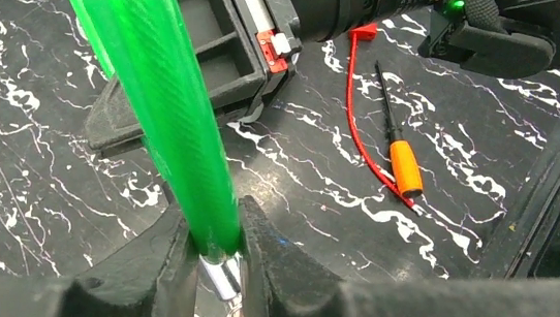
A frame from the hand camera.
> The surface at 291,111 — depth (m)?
Approximately 0.549 m.
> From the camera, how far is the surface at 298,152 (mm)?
Approximately 528 mm.
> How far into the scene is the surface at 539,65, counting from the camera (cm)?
Approximately 24.5 cm.
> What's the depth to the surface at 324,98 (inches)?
Approximately 22.1 in.
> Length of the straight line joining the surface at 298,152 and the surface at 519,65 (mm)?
Approximately 302 mm.
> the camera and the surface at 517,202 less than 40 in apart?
Yes.
